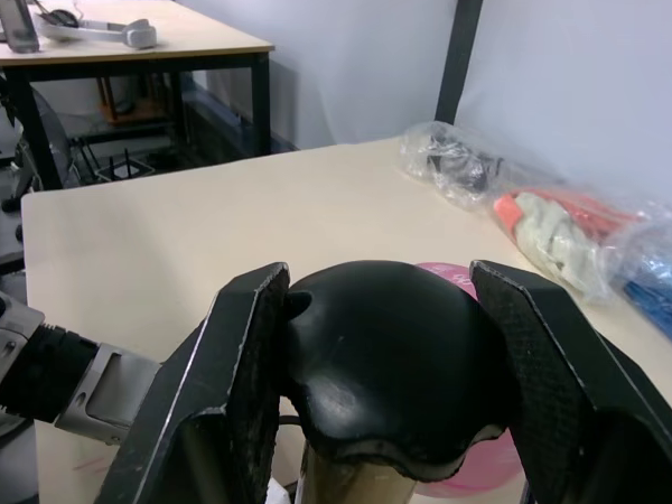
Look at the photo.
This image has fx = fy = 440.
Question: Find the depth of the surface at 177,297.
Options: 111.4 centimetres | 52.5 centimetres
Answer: 52.5 centimetres

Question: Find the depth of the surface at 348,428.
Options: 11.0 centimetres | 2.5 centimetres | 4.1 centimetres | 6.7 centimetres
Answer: 6.7 centimetres

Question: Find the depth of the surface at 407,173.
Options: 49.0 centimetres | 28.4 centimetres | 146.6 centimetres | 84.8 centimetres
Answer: 84.8 centimetres

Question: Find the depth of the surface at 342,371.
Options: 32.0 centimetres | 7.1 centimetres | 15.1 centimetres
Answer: 7.1 centimetres

